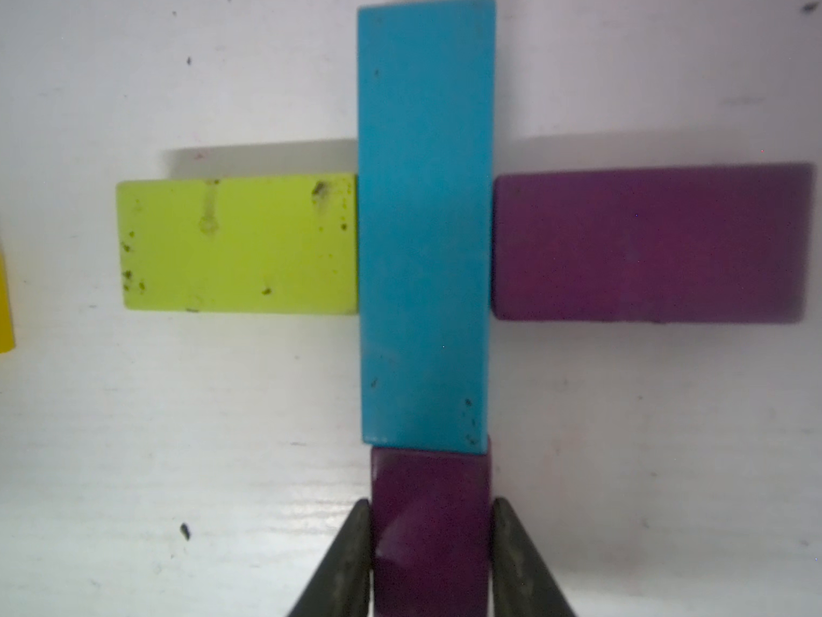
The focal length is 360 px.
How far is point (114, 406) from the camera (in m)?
0.108
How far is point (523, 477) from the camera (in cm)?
9.5
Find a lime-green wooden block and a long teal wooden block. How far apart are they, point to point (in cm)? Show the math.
Lime-green wooden block: pixel (227, 245), depth ≈ 8.4 cm
Long teal wooden block: pixel (428, 43), depth ≈ 7.4 cm
Gap in the image plane ≈ 5.9 cm
Depth gap = 8.4 − 7.4 = 1.0 cm
Straight-line distance = √(gap in the image plane² + depth gap²) = √(5.9² + 1.0²) = 6.0 cm
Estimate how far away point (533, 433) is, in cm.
9.4
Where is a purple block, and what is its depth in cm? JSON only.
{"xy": [667, 245], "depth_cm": 7.2}
